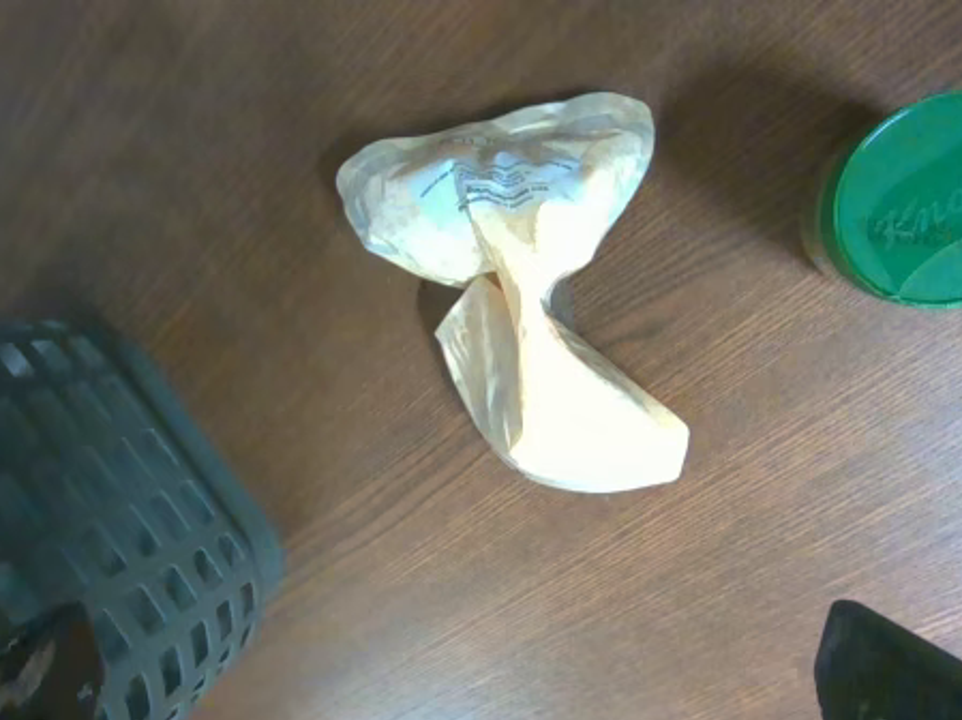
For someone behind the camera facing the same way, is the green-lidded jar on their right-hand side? Yes.
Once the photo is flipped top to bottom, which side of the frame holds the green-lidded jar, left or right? Right.
